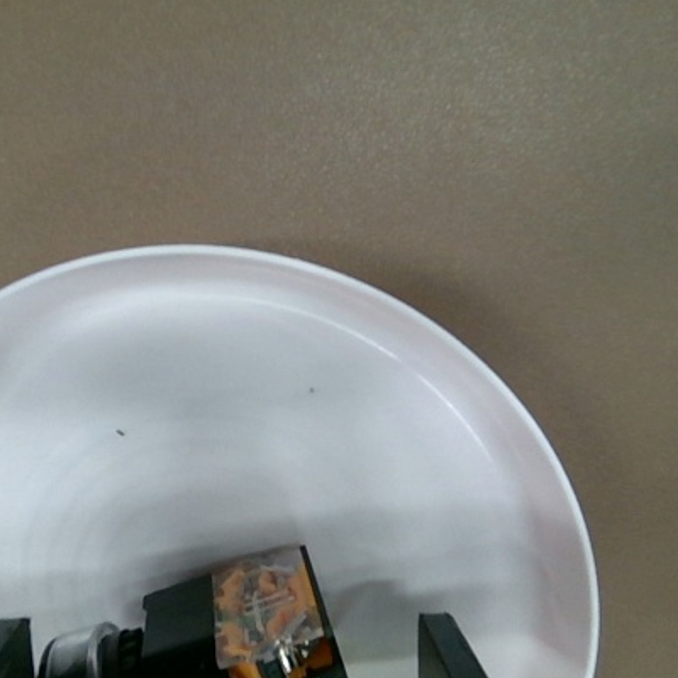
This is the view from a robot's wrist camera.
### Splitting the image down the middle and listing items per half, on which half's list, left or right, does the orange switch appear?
Left

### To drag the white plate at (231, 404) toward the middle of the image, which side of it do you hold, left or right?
Right

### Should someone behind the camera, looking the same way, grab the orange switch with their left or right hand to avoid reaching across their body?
Left

